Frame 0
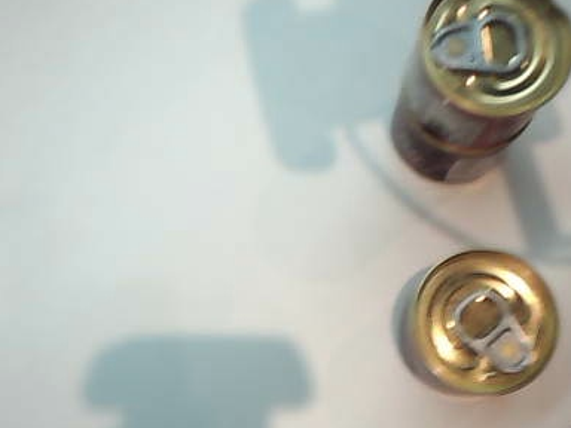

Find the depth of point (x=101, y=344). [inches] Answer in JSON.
{"value_in": 10.9}
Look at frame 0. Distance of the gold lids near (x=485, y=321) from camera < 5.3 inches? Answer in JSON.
{"value": false}
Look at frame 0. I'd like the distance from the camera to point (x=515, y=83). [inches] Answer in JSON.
{"value_in": 9.2}
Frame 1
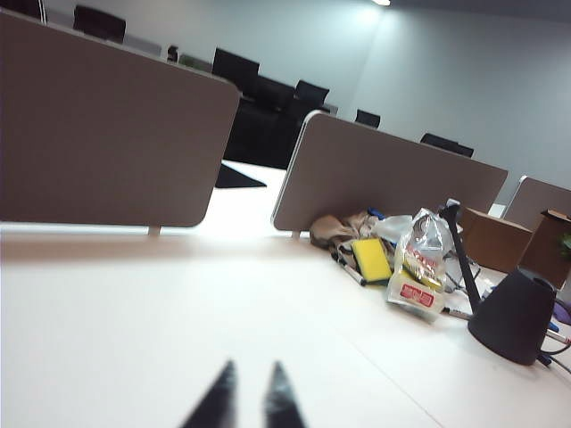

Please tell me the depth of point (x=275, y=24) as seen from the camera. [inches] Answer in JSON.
{"value_in": 162.8}
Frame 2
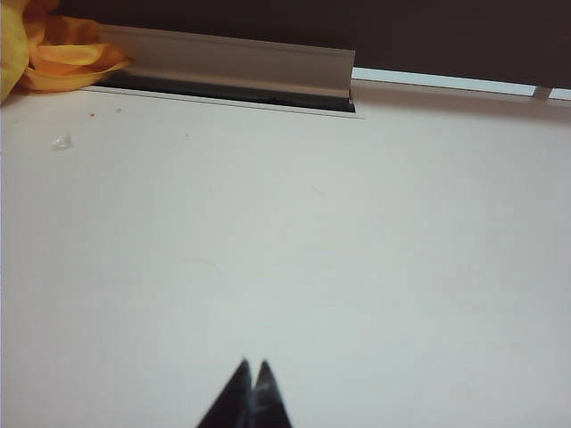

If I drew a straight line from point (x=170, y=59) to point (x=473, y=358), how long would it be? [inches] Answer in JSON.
{"value_in": 21.7}
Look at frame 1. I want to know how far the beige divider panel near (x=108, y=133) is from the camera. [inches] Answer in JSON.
{"value_in": 27.2}
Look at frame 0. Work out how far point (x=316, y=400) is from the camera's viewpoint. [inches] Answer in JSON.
{"value_in": 10.6}
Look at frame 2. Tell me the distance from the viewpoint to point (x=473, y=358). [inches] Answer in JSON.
{"value_in": 9.7}
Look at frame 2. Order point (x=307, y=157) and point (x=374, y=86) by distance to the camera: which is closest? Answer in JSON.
{"value": "point (x=307, y=157)"}
